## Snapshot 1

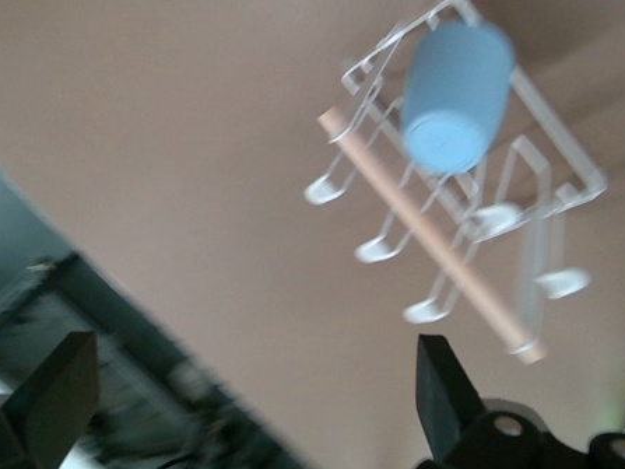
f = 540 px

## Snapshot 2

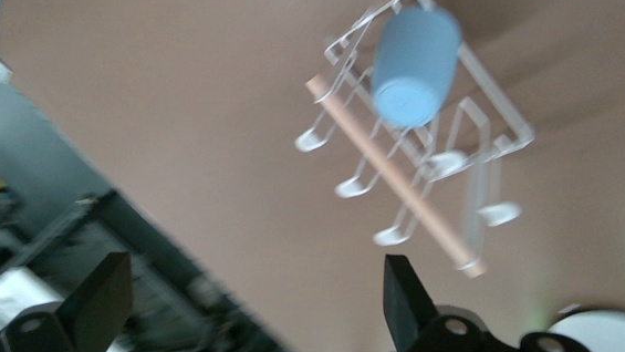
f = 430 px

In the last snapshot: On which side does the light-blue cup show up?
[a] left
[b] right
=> b
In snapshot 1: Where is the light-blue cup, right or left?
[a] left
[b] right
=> b
